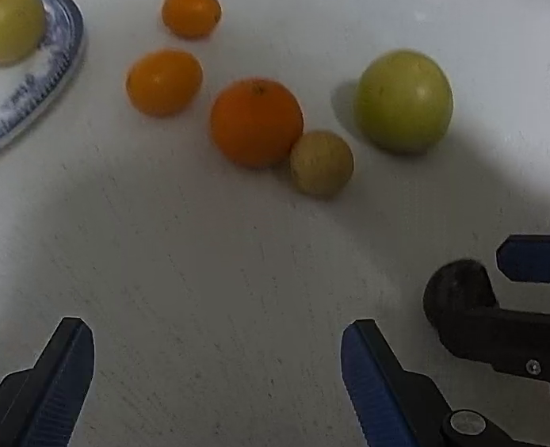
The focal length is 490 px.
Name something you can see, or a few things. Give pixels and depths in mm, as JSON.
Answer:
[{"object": "small brown fruit", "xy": [322, 162], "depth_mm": 195}, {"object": "large green fruit", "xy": [403, 101], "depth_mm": 209}, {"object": "bigger orange", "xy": [257, 123], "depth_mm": 197}, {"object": "white desk", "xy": [192, 299], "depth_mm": 176}]

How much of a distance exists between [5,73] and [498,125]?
285mm

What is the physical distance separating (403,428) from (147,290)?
120mm

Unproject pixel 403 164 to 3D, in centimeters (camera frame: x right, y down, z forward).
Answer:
(6.4, -2.8, 23.2)

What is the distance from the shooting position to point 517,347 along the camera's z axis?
0.406 ft

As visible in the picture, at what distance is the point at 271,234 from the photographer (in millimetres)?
197

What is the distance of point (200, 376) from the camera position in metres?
0.159

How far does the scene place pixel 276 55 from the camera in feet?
0.894

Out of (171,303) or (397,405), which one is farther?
(171,303)

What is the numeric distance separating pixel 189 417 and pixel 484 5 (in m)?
0.396

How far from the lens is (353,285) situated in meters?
0.188

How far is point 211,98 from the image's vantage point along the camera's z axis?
0.797ft

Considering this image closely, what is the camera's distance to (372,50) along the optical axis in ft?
0.955

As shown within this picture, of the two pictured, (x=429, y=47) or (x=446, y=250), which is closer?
(x=446, y=250)

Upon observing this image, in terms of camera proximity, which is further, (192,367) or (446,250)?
(446,250)

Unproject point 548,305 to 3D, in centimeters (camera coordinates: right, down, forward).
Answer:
(12.4, 3.7, 19.3)

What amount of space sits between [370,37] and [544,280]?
0.656 feet

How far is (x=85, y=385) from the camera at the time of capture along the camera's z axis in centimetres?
10.2
